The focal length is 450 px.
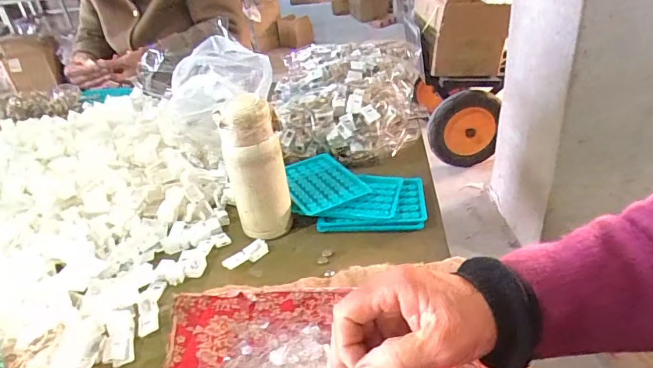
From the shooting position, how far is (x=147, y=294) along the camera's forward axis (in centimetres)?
49.2

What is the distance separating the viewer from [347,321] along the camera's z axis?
11.71 inches

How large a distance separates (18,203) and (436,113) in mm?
1421

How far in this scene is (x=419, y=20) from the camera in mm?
1732

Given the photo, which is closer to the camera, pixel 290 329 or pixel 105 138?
pixel 290 329

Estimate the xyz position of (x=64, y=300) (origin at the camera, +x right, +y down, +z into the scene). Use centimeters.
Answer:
(-27.7, 12.3, 47.1)

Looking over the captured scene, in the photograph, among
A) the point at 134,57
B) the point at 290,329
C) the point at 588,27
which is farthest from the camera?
the point at 134,57

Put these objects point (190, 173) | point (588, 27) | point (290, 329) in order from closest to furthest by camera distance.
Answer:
1. point (290, 329)
2. point (190, 173)
3. point (588, 27)

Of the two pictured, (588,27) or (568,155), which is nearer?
(588,27)

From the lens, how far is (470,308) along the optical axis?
0.924 ft

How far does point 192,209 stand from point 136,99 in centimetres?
44.7

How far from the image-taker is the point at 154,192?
0.60 meters

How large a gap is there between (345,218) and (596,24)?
807 mm

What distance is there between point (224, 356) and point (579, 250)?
31.1cm

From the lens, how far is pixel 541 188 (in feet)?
4.44

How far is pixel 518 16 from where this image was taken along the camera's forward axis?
123.0 cm

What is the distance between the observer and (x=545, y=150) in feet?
4.37

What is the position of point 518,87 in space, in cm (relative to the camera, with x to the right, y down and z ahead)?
(57.9, -29.1, 134.5)

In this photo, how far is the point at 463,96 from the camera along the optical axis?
173.1 cm

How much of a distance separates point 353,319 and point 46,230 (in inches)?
17.95

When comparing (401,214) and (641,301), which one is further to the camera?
(401,214)

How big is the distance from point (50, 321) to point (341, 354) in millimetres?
318

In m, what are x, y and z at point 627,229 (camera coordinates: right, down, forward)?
(0.223, 0.033, 0.331)
